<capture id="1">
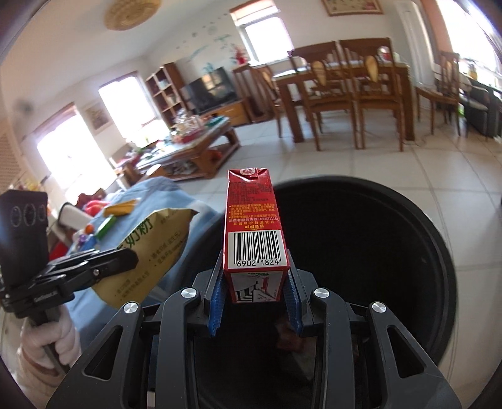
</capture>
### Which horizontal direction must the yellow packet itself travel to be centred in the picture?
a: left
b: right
b

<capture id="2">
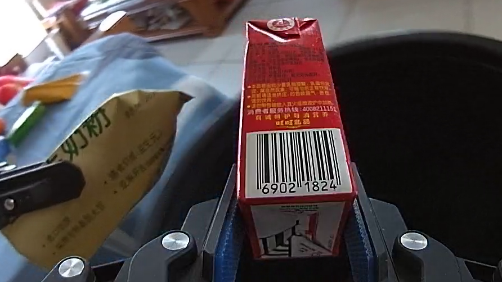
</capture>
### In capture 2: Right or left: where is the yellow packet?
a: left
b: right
a

